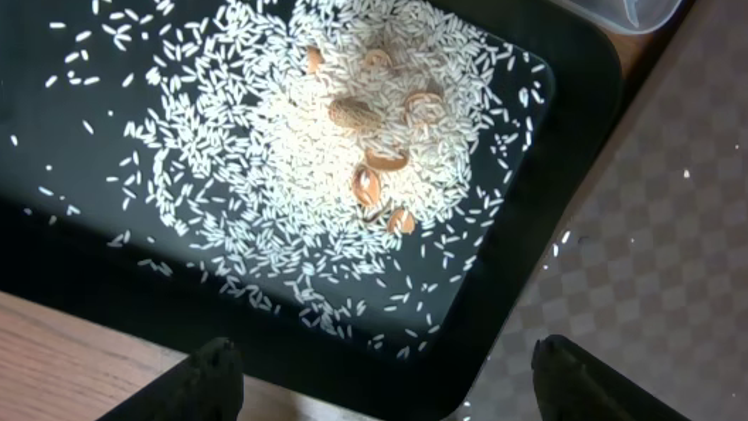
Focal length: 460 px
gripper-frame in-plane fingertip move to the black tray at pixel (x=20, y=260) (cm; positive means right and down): [-15.8, 3.9]
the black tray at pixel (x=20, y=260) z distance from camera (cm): 19.8
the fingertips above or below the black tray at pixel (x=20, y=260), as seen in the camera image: below
